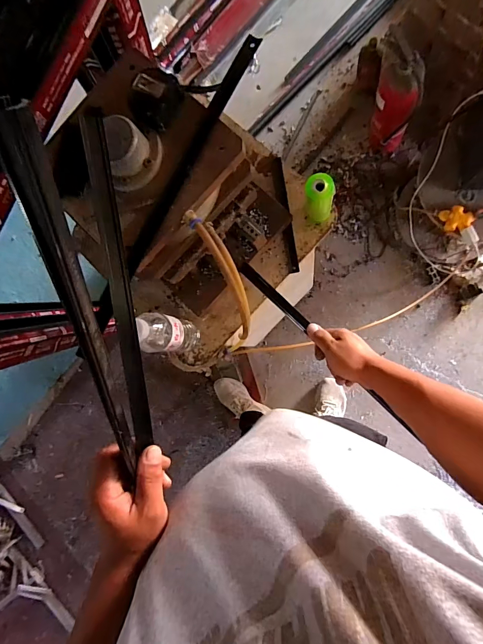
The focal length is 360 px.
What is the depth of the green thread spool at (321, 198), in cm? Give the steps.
Edges: (319, 172), (319, 224)
True span ≈ 8.9 cm
Apparent span = 224 - 172 = 52 px
Distance = focal length * true span / apparent span = 360 * 8.9 / 52 = 61.6 cm
